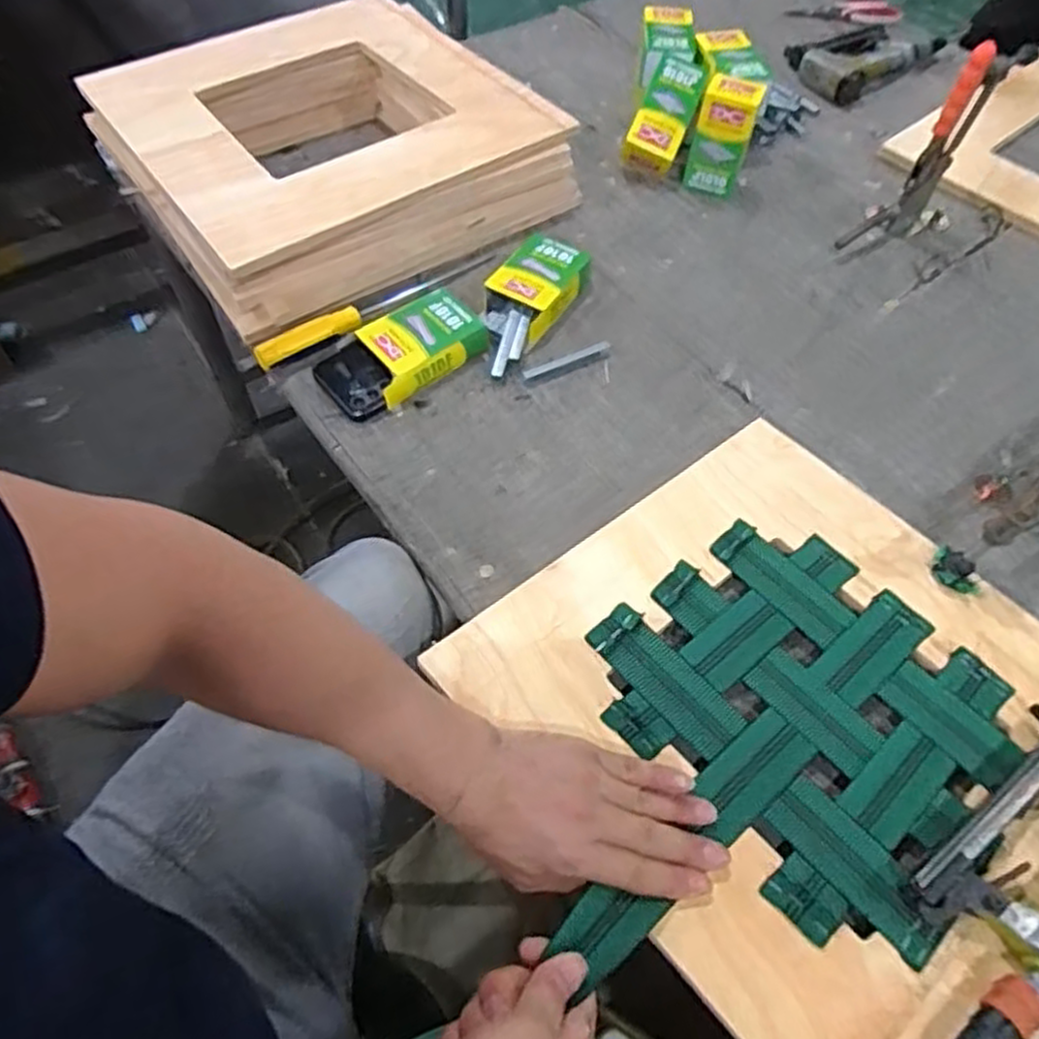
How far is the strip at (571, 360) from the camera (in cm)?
78.0
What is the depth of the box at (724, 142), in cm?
92.5
